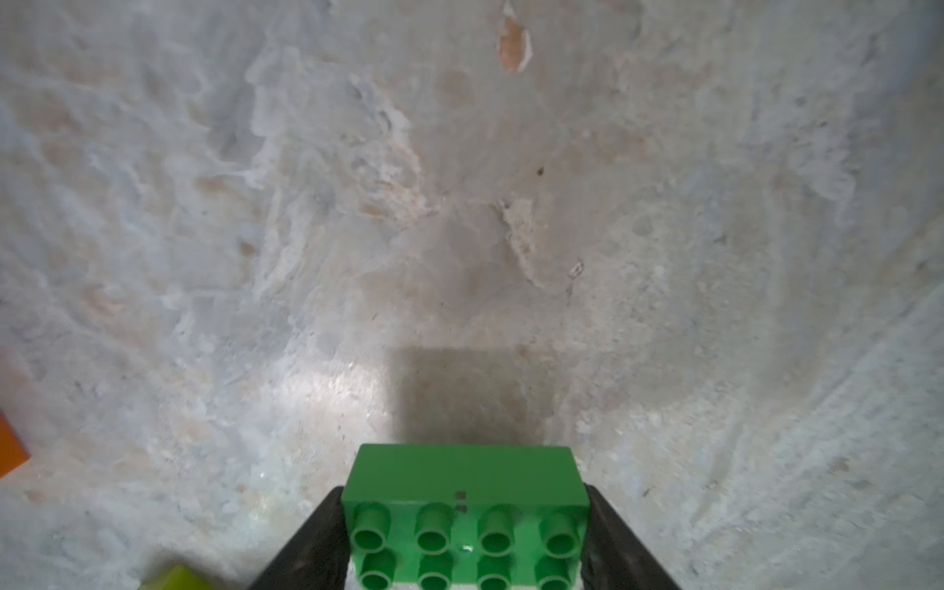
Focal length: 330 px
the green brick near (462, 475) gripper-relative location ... Right 0.1 cm, then up 1.4 cm, then back 0.3 cm.
